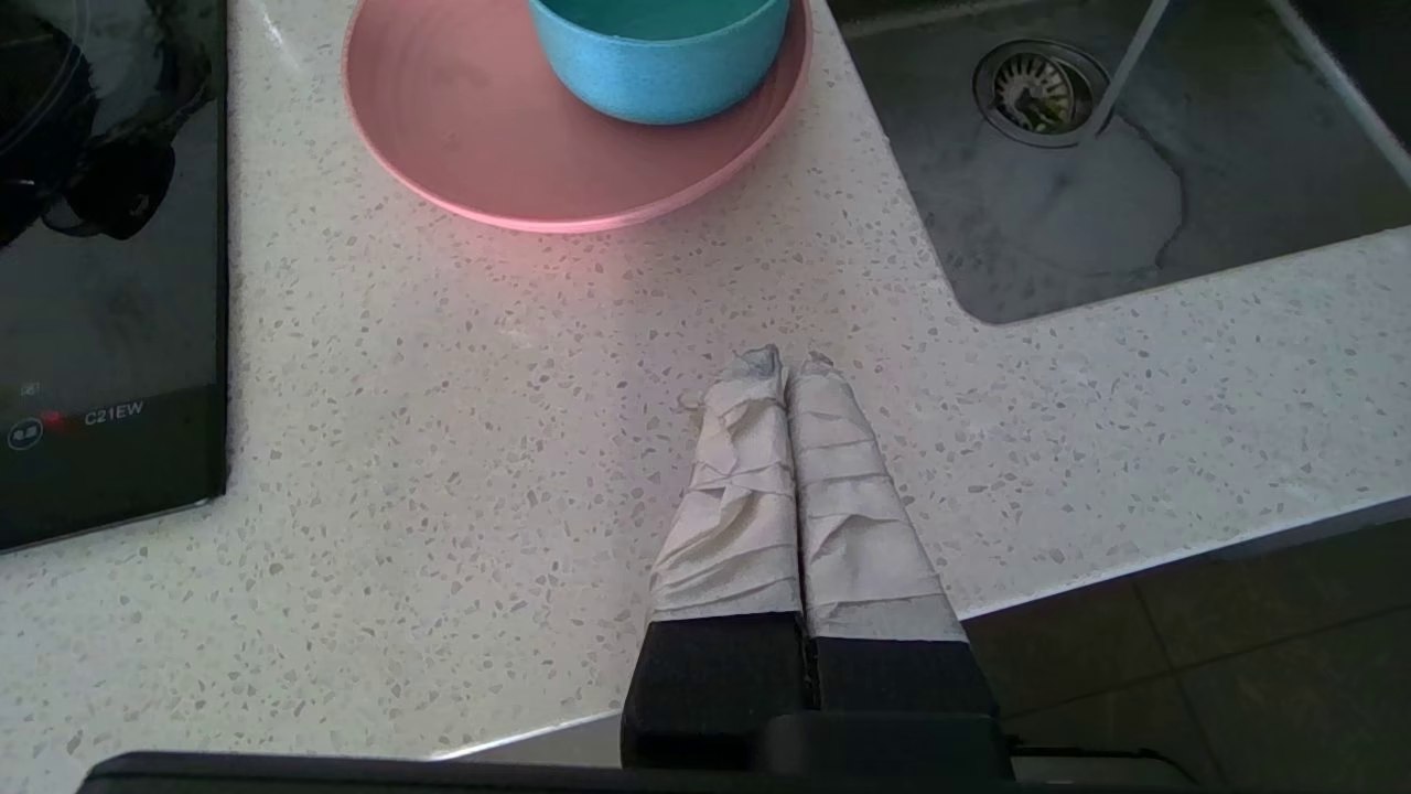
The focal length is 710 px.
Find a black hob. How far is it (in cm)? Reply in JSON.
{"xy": [110, 62], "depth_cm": 33.6}
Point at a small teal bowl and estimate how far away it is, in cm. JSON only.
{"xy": [658, 58], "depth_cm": 26.6}
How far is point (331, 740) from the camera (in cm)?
24.1
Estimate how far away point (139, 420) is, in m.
0.27
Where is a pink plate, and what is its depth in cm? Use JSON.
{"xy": [477, 128], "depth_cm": 31.4}
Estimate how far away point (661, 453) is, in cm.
27.1
